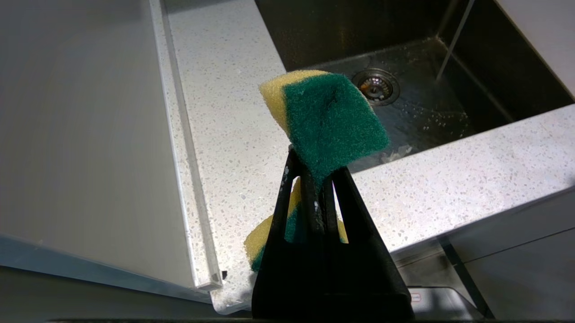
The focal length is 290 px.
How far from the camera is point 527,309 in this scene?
82.7cm

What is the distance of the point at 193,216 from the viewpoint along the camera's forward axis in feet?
1.01

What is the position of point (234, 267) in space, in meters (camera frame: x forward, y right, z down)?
(0.320, -0.058, 0.111)

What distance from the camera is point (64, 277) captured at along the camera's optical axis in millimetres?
148

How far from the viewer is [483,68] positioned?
2.088 feet

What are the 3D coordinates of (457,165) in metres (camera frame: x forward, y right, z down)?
(0.372, 0.217, 0.000)

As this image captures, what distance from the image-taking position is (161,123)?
0.32m

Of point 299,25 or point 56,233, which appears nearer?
point 56,233

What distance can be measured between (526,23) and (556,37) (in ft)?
0.16

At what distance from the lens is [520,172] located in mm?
364

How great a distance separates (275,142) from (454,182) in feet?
0.76

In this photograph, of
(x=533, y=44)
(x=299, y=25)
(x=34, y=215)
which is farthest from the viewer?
(x=299, y=25)

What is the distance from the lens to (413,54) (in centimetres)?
76.2

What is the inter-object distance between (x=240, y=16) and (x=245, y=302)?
458 mm

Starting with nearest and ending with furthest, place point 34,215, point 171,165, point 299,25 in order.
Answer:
point 34,215, point 171,165, point 299,25

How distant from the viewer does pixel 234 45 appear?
0.48m

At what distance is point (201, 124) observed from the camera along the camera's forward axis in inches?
16.02

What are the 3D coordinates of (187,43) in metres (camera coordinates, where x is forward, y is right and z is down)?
(0.475, -0.163, -0.200)

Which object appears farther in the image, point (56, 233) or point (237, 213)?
point (237, 213)

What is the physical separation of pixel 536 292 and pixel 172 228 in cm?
96.6

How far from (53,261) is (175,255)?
5.13 inches

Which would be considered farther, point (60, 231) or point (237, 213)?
point (237, 213)

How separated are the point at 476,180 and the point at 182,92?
16.26 inches
